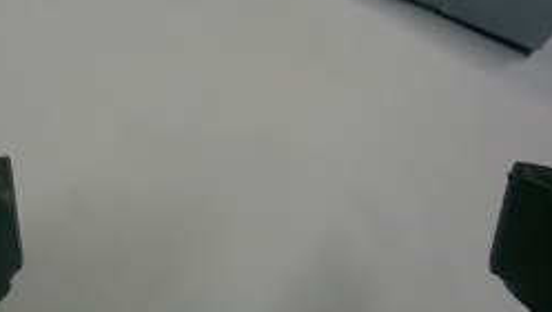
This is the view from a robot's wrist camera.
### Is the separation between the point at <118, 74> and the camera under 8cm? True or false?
False

